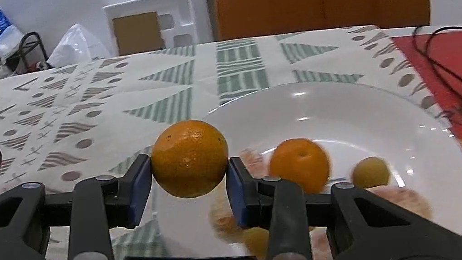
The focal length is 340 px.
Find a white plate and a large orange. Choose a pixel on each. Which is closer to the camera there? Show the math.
White plate: pixel (357, 123), depth ≈ 24.1 cm
Large orange: pixel (190, 151), depth ≈ 12.3 cm
Comparison: 12.3 < 24.1
Closer: large orange
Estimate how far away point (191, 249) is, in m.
0.17
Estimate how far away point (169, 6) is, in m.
1.66
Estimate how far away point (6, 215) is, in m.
0.07
